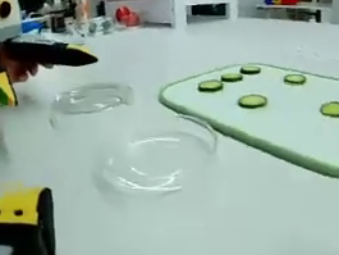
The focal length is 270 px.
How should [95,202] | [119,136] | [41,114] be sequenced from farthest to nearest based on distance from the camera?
[41,114], [119,136], [95,202]

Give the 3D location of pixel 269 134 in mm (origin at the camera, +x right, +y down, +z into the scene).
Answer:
(89, 8, 232)

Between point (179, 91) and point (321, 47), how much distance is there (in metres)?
0.409

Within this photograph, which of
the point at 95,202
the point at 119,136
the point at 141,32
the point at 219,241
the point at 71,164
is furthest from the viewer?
the point at 141,32

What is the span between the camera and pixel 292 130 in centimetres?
23.3

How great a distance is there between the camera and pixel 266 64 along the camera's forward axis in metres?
0.427

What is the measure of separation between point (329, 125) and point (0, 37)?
0.404 m

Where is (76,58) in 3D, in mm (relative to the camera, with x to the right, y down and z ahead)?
(-131, -90, 350)

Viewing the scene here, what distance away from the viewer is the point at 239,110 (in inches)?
11.07

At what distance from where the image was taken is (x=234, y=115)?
10.76 inches

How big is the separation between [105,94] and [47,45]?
0.109 metres

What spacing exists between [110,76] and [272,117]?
0.311 m

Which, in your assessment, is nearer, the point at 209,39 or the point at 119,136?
the point at 119,136

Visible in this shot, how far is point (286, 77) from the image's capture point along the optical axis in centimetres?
34.8

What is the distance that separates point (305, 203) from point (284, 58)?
393mm

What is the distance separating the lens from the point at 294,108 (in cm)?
27.0

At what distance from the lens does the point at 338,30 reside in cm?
75.8

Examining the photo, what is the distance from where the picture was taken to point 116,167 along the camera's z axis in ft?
0.736

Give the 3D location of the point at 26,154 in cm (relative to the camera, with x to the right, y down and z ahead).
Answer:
(-14.3, 3.4, 24.5)

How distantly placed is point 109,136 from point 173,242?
149mm

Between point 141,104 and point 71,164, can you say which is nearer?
point 71,164

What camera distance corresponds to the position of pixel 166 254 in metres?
0.142

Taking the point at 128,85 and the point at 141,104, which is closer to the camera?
the point at 141,104
